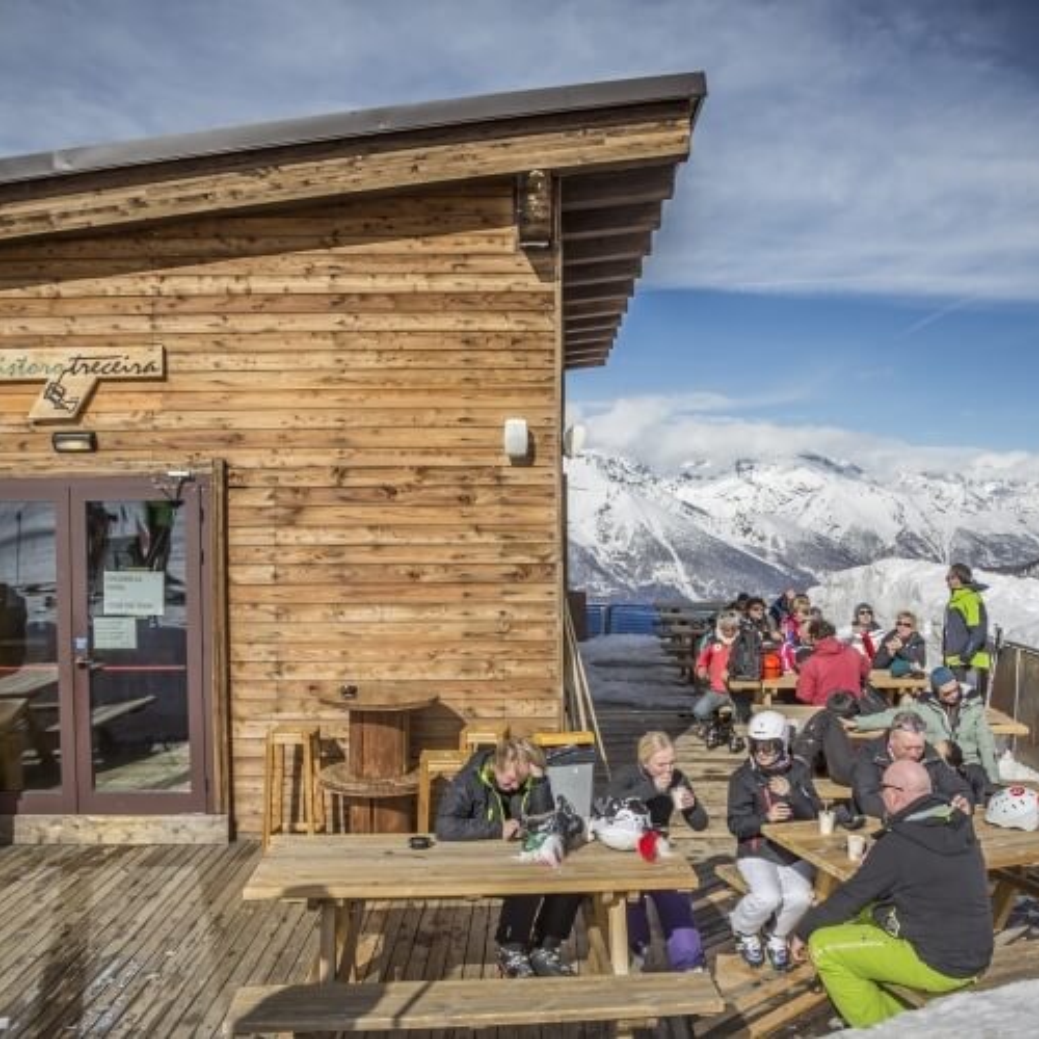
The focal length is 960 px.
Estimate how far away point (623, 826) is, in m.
5.22
